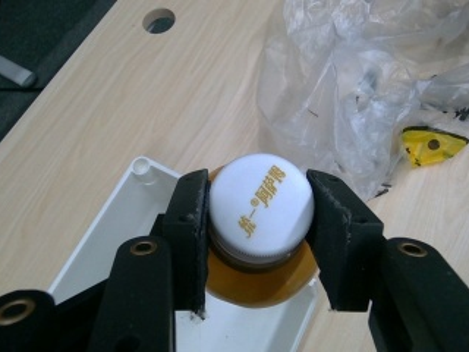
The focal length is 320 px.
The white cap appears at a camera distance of 3.6 inches.
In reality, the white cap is 1.2 inches wide.
